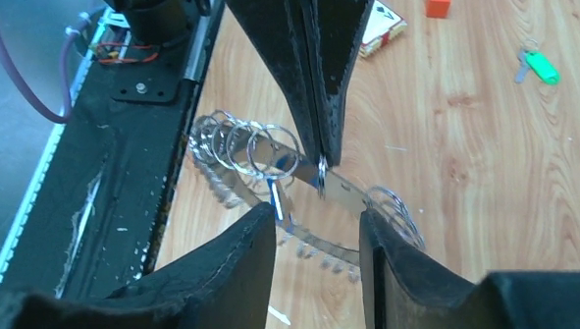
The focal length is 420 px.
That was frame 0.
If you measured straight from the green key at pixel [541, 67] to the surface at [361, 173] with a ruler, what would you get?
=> 249 mm
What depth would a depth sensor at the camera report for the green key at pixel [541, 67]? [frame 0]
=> 451 mm
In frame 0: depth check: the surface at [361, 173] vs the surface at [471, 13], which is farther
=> the surface at [471, 13]
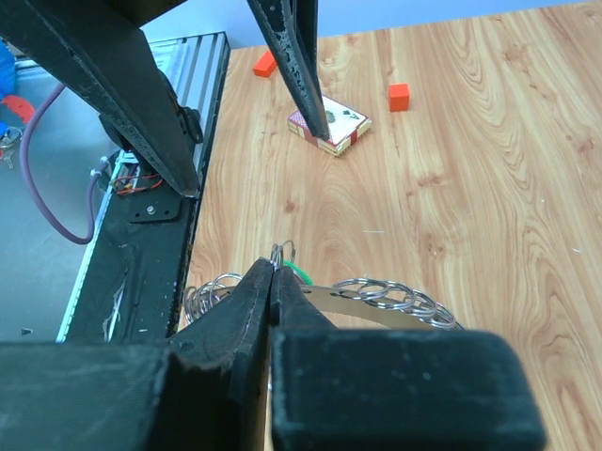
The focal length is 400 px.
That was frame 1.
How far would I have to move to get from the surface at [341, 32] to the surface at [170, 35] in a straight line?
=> 314 mm
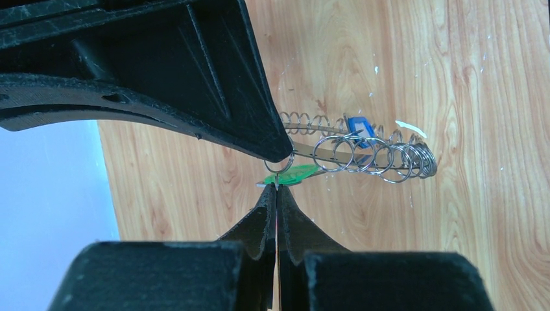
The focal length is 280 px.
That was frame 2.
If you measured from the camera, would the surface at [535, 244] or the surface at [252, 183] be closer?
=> the surface at [535, 244]
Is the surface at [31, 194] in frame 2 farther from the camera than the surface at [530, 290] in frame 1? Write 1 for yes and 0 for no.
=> 1
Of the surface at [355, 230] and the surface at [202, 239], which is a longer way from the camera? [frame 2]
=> the surface at [202, 239]
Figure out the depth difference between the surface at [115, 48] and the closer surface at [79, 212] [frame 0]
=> 95 mm
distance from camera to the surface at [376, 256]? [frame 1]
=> 438 mm
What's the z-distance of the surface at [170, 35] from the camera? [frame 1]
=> 734 mm
